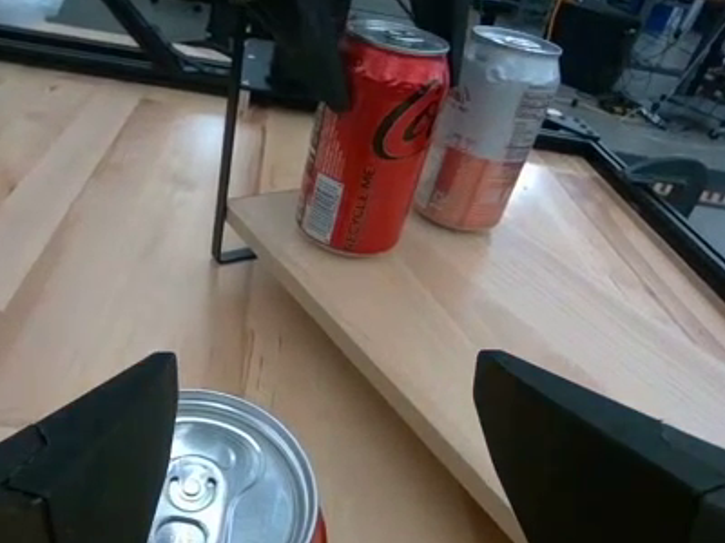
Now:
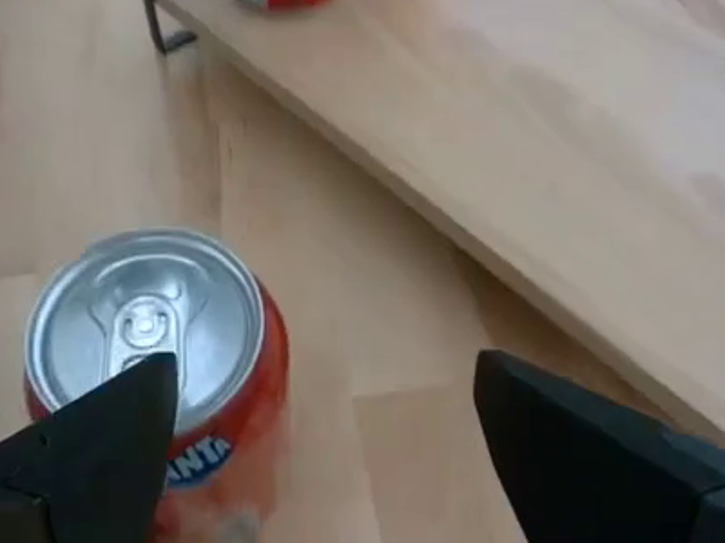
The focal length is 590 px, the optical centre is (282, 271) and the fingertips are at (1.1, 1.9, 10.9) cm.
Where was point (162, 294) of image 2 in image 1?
[214, 459]
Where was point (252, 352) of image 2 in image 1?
out of view
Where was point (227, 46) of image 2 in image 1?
[282, 267]
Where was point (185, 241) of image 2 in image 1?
[244, 414]
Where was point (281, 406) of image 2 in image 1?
out of view
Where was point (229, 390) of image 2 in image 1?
out of view
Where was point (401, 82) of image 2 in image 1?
[434, 335]
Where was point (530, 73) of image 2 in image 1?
[553, 356]
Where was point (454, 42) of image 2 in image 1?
[486, 314]
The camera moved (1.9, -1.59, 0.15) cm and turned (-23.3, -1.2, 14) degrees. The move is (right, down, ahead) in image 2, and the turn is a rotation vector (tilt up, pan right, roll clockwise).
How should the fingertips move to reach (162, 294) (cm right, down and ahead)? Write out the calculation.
Same point in image 1: (214, 459)
Lens distortion: small
Without the rotation = (214, 459) rotated by (23.3, 1.2, -14) degrees = (246, 224)
Disparity in x = 246 - 162 = 84 px
Pixels from centre = 246 - 282 = -36 px
Depth = (focal length · move right - pixels from centre · move ahead) / disparity = (590 · 1.9 - (-36) · 0.15) / 84 = (1121 - (-5.4)) / 84 = 1126.4 / 84 = 13.4 cm
Right of the camera = (x - centre x) · depth / focal length = (162 - 282) · 13.4 / 590 = -2.7 cm
Down from the camera = (y - centre y) · depth / focal length = (294 - 271) · 13.4 / 590 = 0.5 cm
Offset = (right, down, depth) - fingertips = (-2.7, 0.5, 13.4) - (1.1, 1.9, 10.9) = (-3.8, -1.4, 2.5) cm
Would closing now pinch that exact spot? no
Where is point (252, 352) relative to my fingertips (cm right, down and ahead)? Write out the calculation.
Same point in image 1: out of view, so can't triangulate
Depth ≈ 13.1 cm
Right of the camera = (x - centre x) · depth / focal length = (252 - 282) · 13.1 / 590 = -0.7 cm
Down from the camera = (y - centre y) · depth / focal length = (352 - 271) · 13.1 / 590 = 1.8 cm
Offset = (right, down, depth) - fingertips = (-0.7, 1.8, 13.1) - (1.1, 1.9, 10.9) = (-1.8, -0.1, 2.2) cm
Would closing now pinch that exact spot? no
